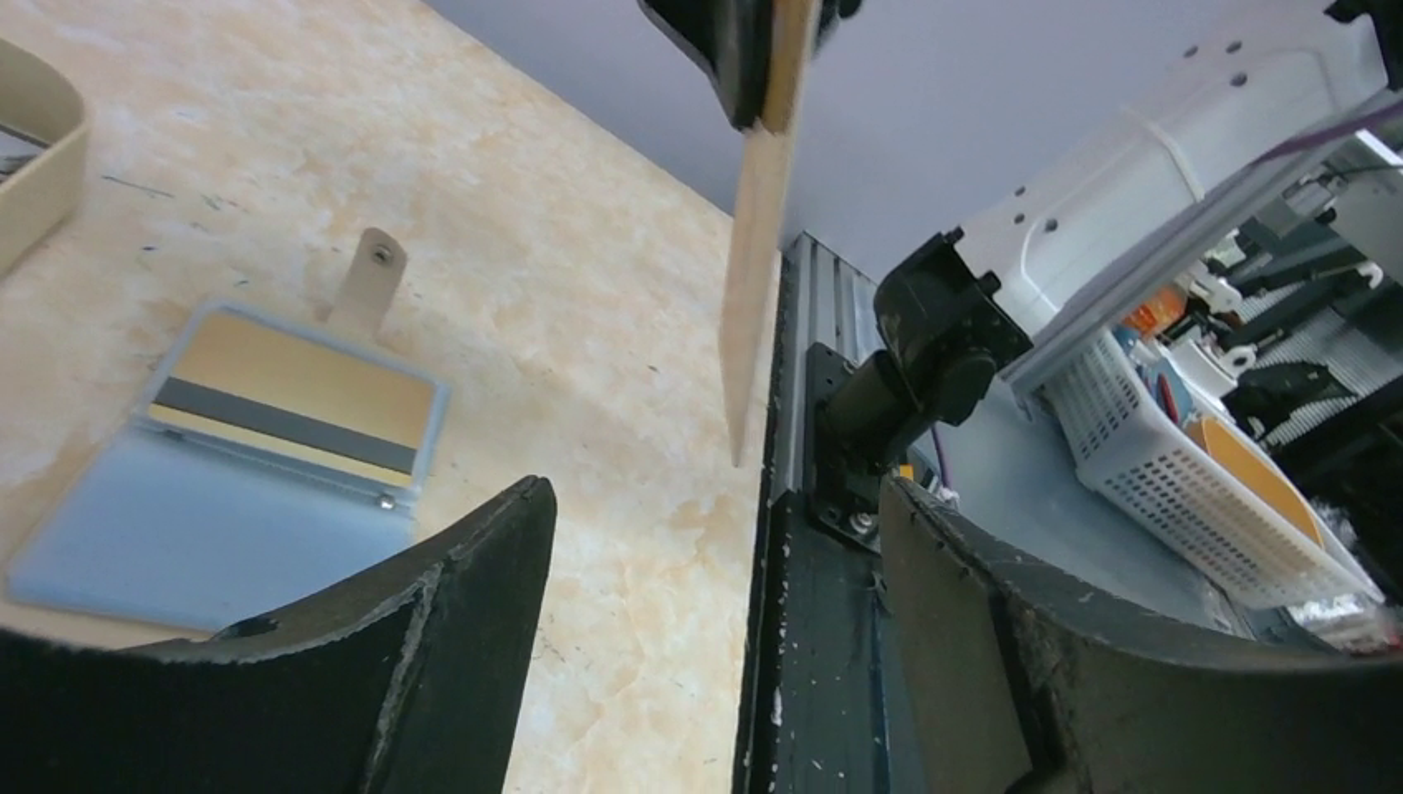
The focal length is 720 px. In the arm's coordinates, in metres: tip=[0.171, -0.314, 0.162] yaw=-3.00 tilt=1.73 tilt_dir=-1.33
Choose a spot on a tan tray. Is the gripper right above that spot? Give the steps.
Tan tray: at (42, 100)
Spot straight below the gripper: (470, 771)
Error right in the image ~ -0.232 m
Error up in the image ~ 0.172 m
Image right, in the arm's axes = (cos(yaw), sin(yaw)) = (cos(-3.00), sin(-3.00)) = (-0.990, -0.141)
Image up, in the arm's axes = (-sin(yaw), cos(yaw)) = (0.141, -0.990)
Move = error right * image right + error up * image up = -0.232 * (-0.990, -0.141) + 0.172 * (0.141, -0.990) = (0.254, -0.138) m
New position = tip + move = (0.171, -0.314) + (0.254, -0.138) = (0.425, -0.452) m
Length of the move = sqrt(0.254**2 + (-0.138)**2) = 0.289 m
Lined up (within 0.02 m)? 0.289 >= 0.02, so no
